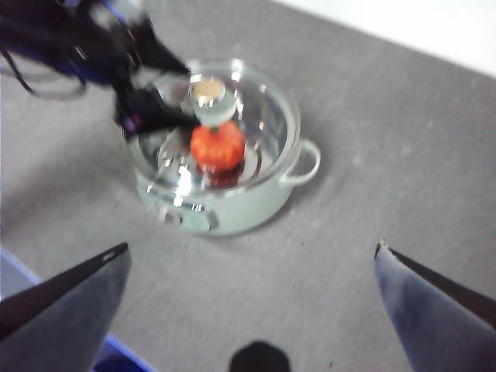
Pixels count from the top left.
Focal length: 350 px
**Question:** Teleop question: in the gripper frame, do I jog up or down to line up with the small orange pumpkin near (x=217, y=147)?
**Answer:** down

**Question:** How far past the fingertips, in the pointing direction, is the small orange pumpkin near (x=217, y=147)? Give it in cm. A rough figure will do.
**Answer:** 37 cm

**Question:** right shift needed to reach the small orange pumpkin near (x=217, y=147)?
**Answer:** no

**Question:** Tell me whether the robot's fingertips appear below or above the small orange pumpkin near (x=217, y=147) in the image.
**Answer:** below

